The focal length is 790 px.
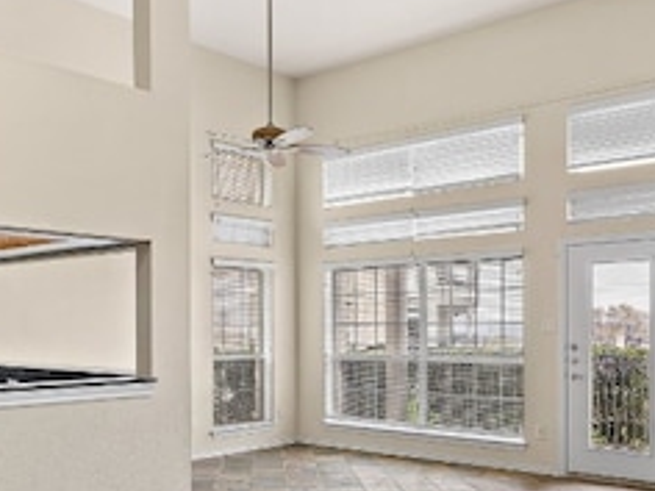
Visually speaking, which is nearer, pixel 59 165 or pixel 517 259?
pixel 59 165

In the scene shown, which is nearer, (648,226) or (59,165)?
(59,165)

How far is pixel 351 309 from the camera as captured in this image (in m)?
7.92

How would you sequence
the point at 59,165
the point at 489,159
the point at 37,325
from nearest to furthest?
the point at 59,165 → the point at 37,325 → the point at 489,159

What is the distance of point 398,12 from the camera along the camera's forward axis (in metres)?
6.96

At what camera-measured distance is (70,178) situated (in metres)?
3.34

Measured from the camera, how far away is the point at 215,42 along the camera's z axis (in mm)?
7581

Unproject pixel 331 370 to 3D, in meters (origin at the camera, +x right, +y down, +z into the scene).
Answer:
(0.04, 1.29, 7.94)

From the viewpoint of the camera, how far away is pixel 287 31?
7.34 metres

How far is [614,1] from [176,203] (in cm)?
433

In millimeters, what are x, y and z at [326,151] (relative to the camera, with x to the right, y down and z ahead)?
(-13, -677, 6081)

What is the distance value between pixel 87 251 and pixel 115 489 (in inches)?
47.9

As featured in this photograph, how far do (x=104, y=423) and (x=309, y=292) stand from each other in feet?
16.1

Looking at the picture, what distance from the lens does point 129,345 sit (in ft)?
21.5

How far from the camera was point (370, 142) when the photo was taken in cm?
786

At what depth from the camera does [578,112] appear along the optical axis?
6.60m

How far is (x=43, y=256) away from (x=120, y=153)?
1.32 meters

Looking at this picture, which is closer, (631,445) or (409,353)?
(631,445)

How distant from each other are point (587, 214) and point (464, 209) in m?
1.14

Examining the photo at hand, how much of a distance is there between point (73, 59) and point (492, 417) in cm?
458

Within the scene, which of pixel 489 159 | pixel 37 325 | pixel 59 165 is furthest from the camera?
pixel 489 159

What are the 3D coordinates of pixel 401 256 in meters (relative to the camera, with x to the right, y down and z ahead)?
(0.69, 0.14, 7.57)

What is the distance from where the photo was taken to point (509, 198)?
6.94 metres
